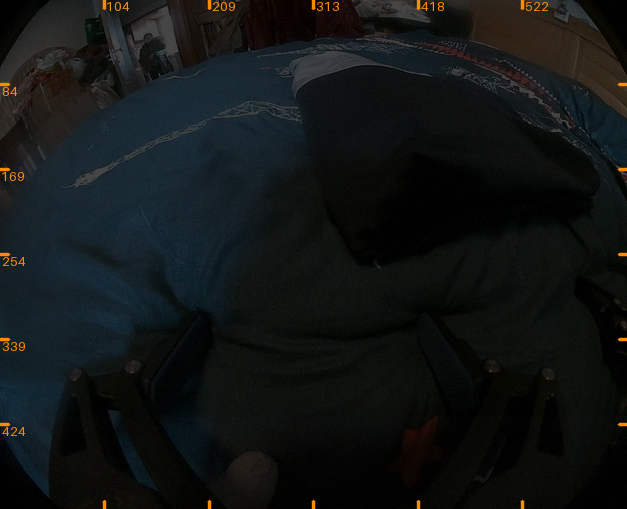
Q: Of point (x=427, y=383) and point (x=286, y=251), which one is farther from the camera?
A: Point (x=286, y=251) is farther.
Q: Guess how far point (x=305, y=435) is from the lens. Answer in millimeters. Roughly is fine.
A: I'd estimate 70 millimetres.
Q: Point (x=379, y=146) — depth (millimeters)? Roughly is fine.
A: It's 108 millimetres away.
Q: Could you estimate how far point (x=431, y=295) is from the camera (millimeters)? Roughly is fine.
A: Maybe 95 millimetres.
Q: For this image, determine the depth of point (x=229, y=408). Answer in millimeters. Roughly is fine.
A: Somewhere near 76 millimetres.
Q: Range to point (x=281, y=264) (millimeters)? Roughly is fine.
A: Maybe 107 millimetres.
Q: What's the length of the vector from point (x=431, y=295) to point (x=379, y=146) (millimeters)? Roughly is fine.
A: I get 75 millimetres.
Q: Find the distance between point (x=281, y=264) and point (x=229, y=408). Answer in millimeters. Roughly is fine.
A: I'd say 66 millimetres.
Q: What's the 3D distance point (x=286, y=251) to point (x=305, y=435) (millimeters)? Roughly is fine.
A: 79 millimetres or so.
